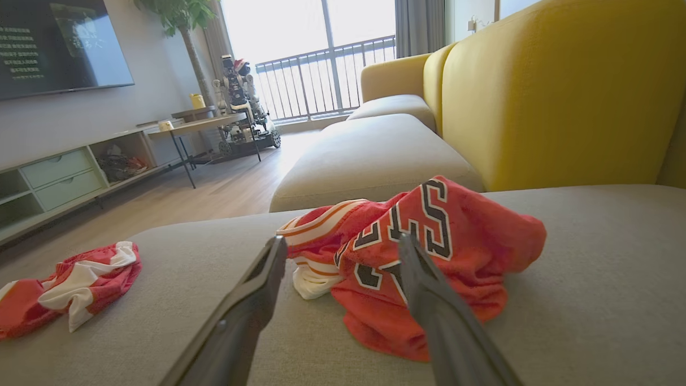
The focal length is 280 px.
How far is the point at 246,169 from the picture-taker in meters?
2.559

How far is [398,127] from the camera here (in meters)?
1.260

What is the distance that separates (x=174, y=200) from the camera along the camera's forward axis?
80.48 inches

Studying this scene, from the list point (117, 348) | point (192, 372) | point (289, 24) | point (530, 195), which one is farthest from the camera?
point (289, 24)

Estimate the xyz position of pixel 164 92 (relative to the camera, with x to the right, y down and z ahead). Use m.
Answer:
(-1.967, -1.108, 3.118)

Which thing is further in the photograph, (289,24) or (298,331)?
(289,24)

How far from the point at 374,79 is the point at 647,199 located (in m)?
2.768

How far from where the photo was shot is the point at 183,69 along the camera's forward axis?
3.418 m

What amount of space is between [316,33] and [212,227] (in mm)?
4010

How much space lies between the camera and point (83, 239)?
1.627 metres

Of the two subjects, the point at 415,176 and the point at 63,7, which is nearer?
the point at 415,176

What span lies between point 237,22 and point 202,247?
4.436 m

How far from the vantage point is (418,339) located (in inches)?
8.25

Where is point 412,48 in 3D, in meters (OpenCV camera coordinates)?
(0.835, -1.729, 3.522)

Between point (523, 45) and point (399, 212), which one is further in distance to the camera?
point (523, 45)

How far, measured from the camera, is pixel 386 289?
23.7cm

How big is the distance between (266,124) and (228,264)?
3.142 m

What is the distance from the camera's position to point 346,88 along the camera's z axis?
4070 mm

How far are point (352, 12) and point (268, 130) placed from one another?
6.233 ft

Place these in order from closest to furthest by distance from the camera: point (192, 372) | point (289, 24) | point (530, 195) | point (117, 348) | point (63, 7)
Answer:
point (192, 372) → point (117, 348) → point (530, 195) → point (63, 7) → point (289, 24)

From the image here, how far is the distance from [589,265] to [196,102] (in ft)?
11.609

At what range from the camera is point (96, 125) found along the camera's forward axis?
2.361 metres

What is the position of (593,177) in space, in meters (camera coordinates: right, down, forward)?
(0.522, -0.032, 0.581)
